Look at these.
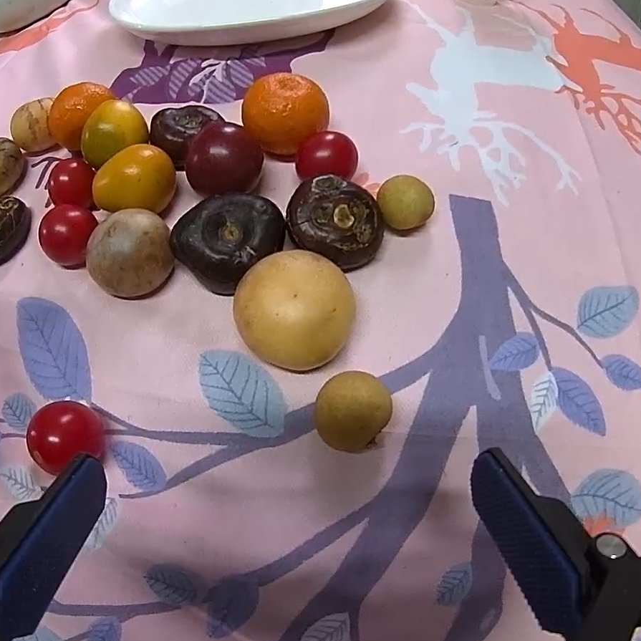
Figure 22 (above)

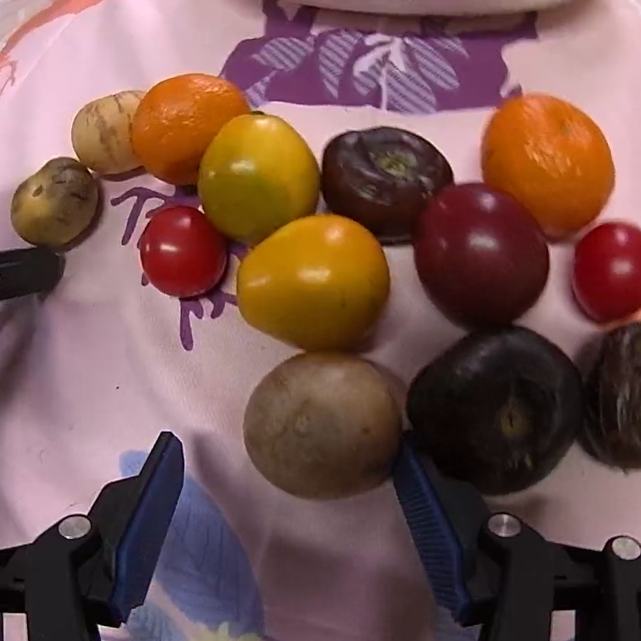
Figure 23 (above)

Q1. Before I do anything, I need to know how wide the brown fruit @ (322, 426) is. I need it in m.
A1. Something like 0.040 m.

